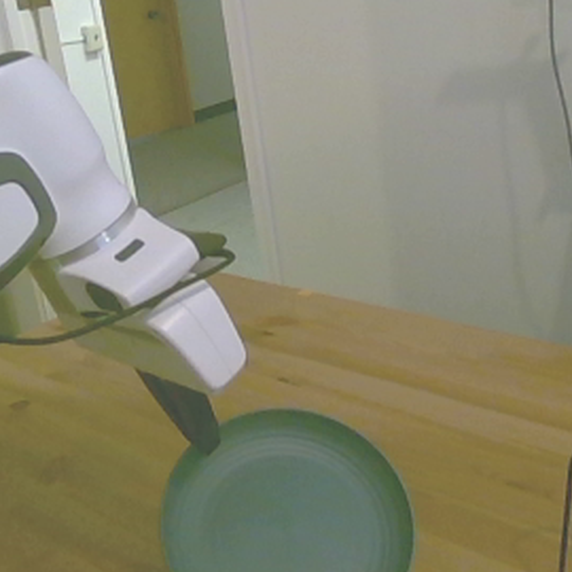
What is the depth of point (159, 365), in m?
0.59
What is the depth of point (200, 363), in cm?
54.2
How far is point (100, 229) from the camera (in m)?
0.55
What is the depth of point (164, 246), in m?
0.55
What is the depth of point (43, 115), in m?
0.52
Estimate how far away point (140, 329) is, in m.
0.58
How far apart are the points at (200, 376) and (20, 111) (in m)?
0.21
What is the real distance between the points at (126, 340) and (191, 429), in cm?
9.8
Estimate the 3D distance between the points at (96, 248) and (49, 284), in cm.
4.6
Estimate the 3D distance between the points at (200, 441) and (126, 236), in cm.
19.7
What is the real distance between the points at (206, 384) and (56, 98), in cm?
21.3
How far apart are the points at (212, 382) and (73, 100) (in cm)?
20.9
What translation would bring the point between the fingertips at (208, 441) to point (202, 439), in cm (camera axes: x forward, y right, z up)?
-1.7, -0.3, 0.7
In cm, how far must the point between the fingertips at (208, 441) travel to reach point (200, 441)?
2.0
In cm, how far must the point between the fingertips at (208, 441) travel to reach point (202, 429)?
2.6
